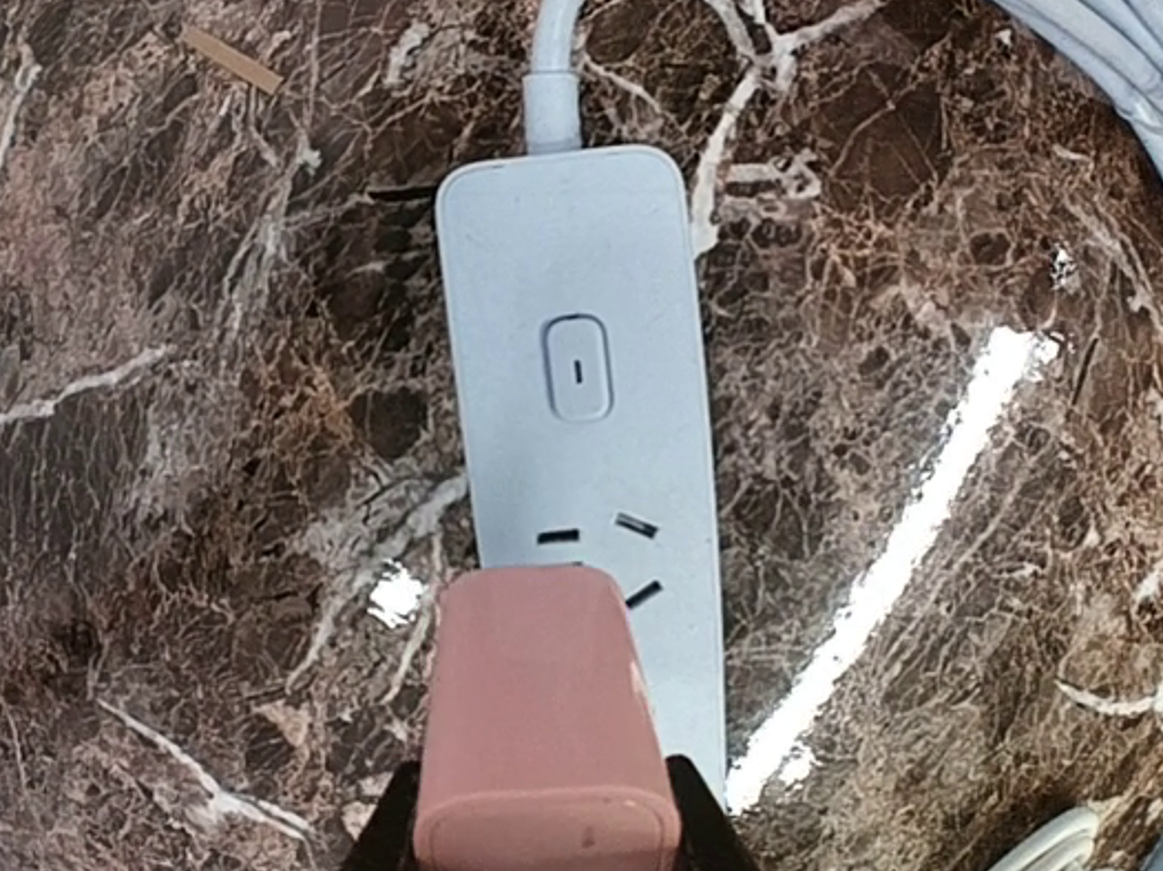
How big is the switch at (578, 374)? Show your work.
Real span ≈ 1.8 cm
Opposite edges: (573, 316), (583, 422)
Apparent span = √((583 - 573)² + (422 - 316)²) = 106 px
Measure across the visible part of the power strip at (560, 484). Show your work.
Real span ≈ 4.3 cm
Opposite edges: (471, 495), (710, 466)
Apparent span = √((710 - 471)² + (495 - 466)²) = 241 px
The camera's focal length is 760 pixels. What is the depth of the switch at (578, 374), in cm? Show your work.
Depth = focal length × real span / apparent span = 760 × 1.8 / 106 = 12.9 cm
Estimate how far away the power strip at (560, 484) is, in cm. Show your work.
Depth = focal length × real span / apparent span = 760 × 4.3 / 241 = 13.6 cm
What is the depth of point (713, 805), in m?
0.076
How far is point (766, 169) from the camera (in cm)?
15.0
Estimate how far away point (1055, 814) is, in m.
0.167
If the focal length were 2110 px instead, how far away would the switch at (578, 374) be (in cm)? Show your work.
Depth = focal length × real span / apparent span = 2110 × 1.8 / 106 = 35.8 cm
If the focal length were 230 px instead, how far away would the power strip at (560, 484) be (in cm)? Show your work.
Depth = focal length × real span / apparent span = 230 × 4.3 / 241 = 4.1 cm
